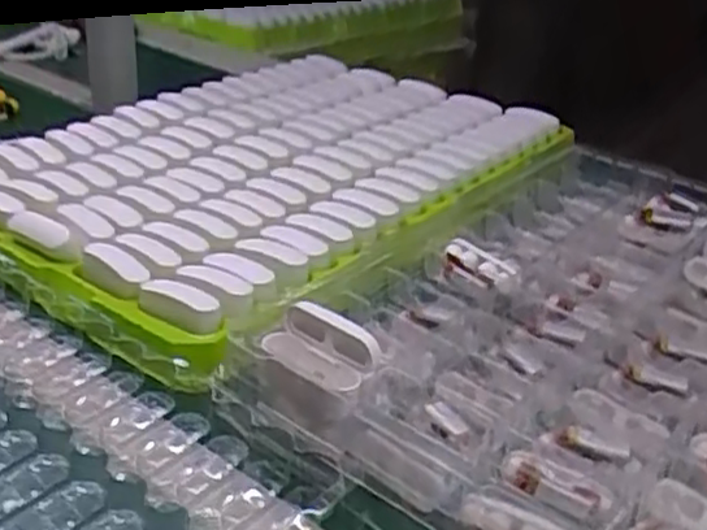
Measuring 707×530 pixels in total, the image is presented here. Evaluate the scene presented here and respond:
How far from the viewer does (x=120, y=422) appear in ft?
1.58

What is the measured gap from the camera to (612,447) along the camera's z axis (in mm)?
473

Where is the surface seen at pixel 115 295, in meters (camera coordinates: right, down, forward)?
(-0.165, 0.021, 0.567)

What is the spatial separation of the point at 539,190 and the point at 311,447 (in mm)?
352

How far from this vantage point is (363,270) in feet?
1.83

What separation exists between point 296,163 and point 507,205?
19.0 centimetres

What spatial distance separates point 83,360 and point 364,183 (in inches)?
12.49

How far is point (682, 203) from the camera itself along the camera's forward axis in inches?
26.82

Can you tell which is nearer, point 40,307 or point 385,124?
point 40,307

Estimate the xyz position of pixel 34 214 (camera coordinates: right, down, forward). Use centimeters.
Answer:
(-25.1, -3.9, 64.4)

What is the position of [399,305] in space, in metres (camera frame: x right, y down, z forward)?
(0.032, 0.028, 0.576)

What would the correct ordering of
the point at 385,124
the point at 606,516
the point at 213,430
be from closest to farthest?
the point at 606,516
the point at 213,430
the point at 385,124

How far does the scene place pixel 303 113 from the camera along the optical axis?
91.3 centimetres

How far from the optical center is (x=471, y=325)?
54.7 cm

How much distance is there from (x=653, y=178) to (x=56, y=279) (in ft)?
1.71

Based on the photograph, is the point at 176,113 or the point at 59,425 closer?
the point at 59,425

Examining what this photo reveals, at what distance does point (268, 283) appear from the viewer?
589mm

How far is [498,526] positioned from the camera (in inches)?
16.86

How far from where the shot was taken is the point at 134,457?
17.80 inches

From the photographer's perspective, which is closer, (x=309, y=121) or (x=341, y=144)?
(x=341, y=144)

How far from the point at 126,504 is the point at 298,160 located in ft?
1.28

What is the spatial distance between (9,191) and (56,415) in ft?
0.91

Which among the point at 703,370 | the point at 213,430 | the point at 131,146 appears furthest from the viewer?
the point at 131,146
